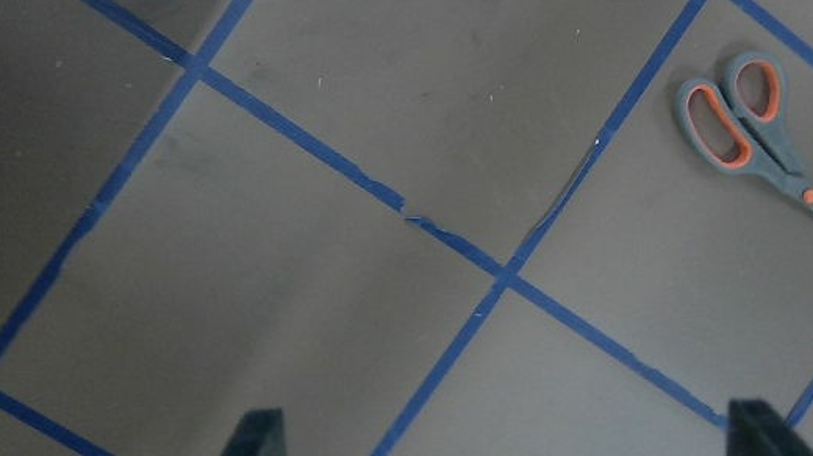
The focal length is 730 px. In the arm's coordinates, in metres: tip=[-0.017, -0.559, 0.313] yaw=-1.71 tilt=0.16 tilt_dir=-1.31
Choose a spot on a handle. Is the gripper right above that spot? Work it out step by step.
Handle: pixel (762, 116)
Going straight down, the gripper lands at: (401, 227)
Error right in the image: about 0.242 m
Error up in the image: about 0.066 m
Image right, in the arm's axes = (cos(yaw), sin(yaw)) = (cos(-1.71), sin(-1.71)) = (-0.139, -0.990)
Image up, in the arm's axes = (-sin(yaw), cos(yaw)) = (0.990, -0.139)
Move = error right * image right + error up * image up = 0.242 * (-0.139, -0.990) + 0.066 * (0.990, -0.139) = (0.032, -0.249) m
Goal = tip + move = (-0.017, -0.559) + (0.032, -0.249) = (0.015, -0.808) m
Distance to move = sqrt(0.032^2 + (-0.249)^2) = 0.251 m
Lined up (within 0.02 m)? 0.251 >= 0.02, so no
